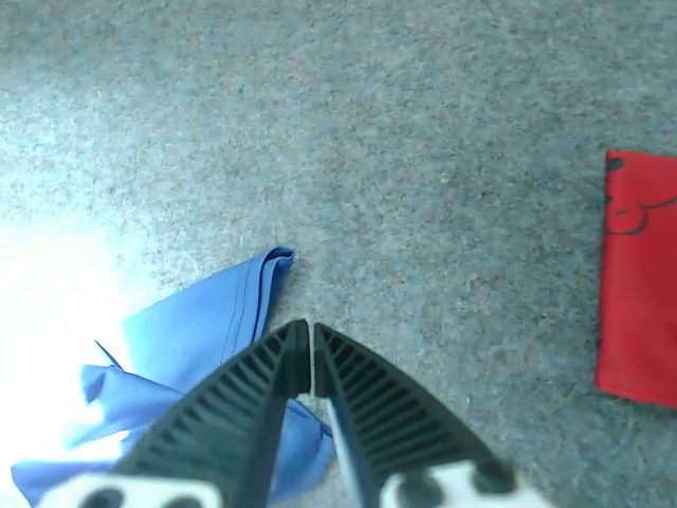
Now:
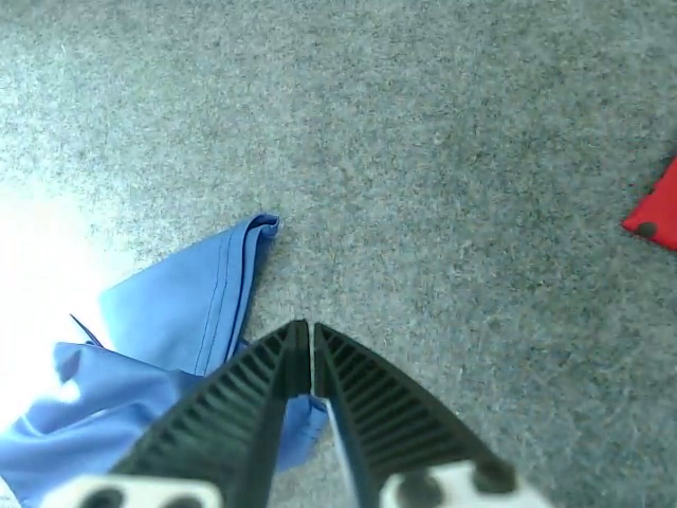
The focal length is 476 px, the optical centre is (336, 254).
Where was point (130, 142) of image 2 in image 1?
[157, 179]
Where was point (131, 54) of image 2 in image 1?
[162, 99]
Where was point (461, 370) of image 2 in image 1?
[468, 400]
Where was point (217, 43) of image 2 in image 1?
[240, 90]
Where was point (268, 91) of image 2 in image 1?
[286, 133]
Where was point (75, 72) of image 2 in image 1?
[109, 115]
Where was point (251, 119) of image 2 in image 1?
[270, 158]
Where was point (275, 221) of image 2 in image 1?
[291, 253]
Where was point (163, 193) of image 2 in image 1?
[186, 226]
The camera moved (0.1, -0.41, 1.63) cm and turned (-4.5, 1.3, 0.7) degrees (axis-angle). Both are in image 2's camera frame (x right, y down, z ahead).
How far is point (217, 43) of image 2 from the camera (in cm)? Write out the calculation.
Same point in image 1: (240, 90)
Lens distortion: small
Without the rotation = (240, 90) rotated by (4.5, -1.3, -0.7) degrees = (223, 47)
Shift in x = 223 − 217 = 6 px, too small to triangulate
Depth ≈ 33.2 cm
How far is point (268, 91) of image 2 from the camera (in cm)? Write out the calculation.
Same point in image 1: (286, 133)
Lens distortion: small
Without the rotation = (286, 133) rotated by (4.5, -1.3, -0.7) degrees = (272, 93)
Shift in x = 272 − 268 = 4 px, too small to triangulate
Depth ≈ 32.4 cm
